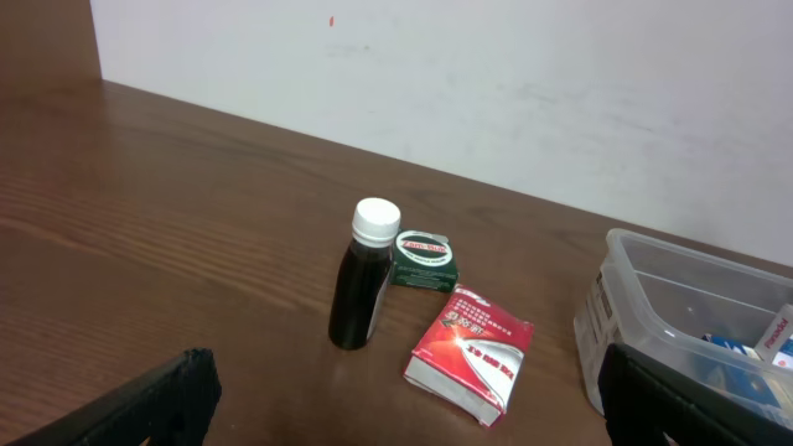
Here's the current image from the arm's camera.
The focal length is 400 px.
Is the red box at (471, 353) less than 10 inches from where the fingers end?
Yes.

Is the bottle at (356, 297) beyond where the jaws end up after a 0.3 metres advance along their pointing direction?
No.

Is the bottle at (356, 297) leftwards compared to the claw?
Yes.

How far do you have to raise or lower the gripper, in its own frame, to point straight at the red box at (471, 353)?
5.1 inches down.

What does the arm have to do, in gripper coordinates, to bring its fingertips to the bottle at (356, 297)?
1.2 inches left, 3.6 inches down and 6.0 inches forward.

